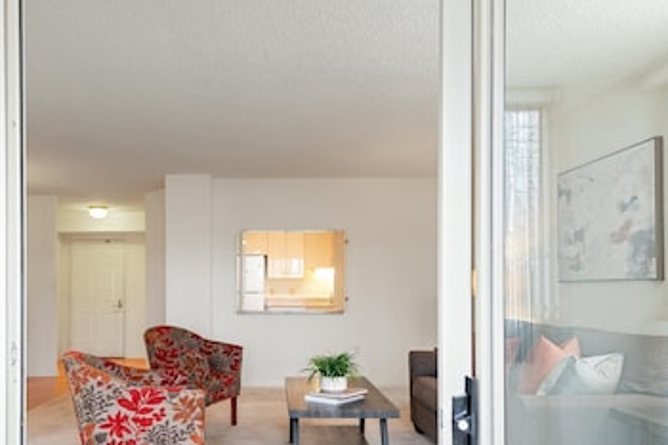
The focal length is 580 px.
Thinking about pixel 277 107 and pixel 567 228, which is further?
pixel 277 107

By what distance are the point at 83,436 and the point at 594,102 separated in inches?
102

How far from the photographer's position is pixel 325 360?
3.83 m

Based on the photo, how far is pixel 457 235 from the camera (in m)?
1.21

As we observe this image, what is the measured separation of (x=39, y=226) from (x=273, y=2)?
572 cm

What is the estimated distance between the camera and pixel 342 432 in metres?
4.20

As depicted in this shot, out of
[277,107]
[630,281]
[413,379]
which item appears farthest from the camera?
[413,379]

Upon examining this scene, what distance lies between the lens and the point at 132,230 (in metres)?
8.74

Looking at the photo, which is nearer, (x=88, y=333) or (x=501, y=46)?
(x=501, y=46)

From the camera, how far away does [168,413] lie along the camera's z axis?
2695mm

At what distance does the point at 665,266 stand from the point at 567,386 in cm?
34

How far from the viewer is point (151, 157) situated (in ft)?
17.6

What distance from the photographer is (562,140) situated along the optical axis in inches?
51.1

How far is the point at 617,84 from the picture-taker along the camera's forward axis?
135 centimetres

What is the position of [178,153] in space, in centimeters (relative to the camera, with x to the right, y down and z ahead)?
(-145, -63, 526)

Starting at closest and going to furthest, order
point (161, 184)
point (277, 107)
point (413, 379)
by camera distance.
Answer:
point (277, 107) → point (413, 379) → point (161, 184)

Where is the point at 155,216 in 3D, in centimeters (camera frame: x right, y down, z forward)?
(-226, -7, 711)

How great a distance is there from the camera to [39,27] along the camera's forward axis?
269 centimetres

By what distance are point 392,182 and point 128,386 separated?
456cm

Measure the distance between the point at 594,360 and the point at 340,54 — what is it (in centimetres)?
229

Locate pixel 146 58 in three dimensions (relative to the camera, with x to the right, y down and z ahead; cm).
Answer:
(-103, -88, 311)

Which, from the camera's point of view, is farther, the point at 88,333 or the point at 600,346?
the point at 88,333

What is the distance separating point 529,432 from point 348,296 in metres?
5.40
